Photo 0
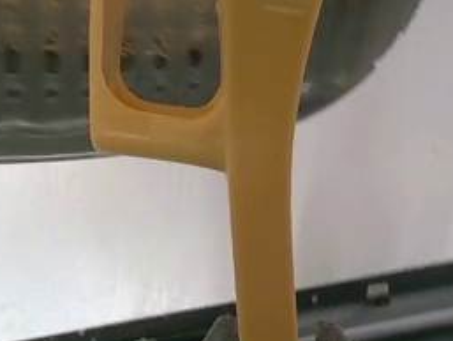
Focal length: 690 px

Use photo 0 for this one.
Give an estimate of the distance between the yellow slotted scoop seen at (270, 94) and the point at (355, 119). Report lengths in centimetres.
Somewhere around 24.3cm.

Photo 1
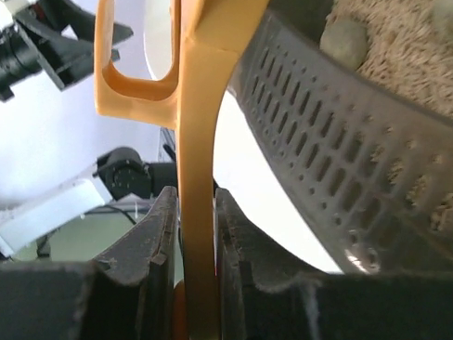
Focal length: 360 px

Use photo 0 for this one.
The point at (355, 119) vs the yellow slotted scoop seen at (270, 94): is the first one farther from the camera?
yep

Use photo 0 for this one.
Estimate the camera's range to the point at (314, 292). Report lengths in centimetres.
About 37.8cm from the camera.

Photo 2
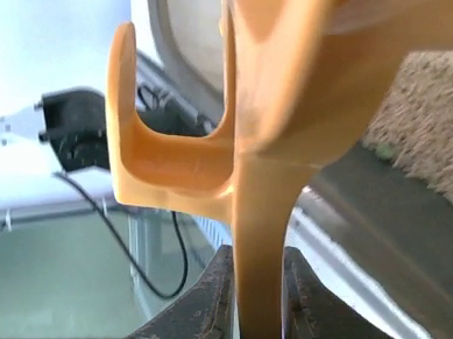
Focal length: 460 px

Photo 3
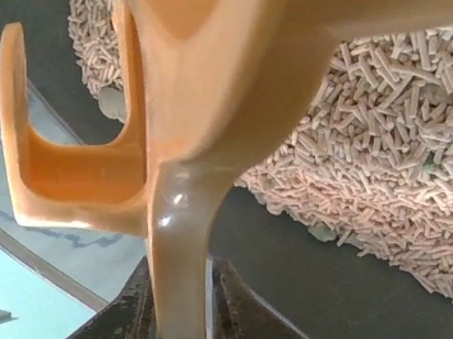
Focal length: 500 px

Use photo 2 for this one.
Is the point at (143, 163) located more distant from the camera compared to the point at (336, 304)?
yep

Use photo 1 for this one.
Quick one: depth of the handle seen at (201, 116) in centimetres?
Somewhere near 9.1cm.

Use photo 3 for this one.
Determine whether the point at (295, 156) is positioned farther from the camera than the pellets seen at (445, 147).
yep

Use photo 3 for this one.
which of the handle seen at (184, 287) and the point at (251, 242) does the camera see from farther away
The point at (251, 242) lies farther out.

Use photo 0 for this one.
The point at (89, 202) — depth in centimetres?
The depth is 30.1cm.

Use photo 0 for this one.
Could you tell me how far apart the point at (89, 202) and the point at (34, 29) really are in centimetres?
approx 12.2cm

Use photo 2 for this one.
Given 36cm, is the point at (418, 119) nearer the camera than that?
yep

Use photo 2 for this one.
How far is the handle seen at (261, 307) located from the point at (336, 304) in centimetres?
Roughly 1.7cm in a straight line.

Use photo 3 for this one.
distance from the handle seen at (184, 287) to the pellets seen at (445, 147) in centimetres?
My estimate is 7.7cm.

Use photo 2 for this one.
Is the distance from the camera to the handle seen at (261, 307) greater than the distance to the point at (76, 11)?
nope

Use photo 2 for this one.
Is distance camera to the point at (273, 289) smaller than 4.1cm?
nope

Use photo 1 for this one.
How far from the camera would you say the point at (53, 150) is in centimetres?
The depth is 86.1cm.

